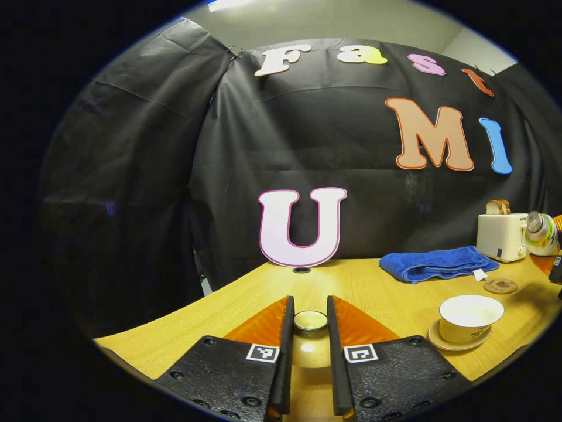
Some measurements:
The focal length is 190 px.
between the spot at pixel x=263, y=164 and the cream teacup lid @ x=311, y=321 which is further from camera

The spot at pixel x=263, y=164.

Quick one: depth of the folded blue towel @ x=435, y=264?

342 millimetres.

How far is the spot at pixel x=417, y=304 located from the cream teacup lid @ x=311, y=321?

258 millimetres.

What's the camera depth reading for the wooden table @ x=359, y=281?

397 millimetres.

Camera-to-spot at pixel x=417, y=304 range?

226 millimetres.

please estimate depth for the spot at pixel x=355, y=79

526 millimetres.

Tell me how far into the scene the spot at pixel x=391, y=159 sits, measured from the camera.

536 millimetres.

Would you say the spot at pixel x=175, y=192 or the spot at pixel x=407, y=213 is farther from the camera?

The spot at pixel x=175, y=192.

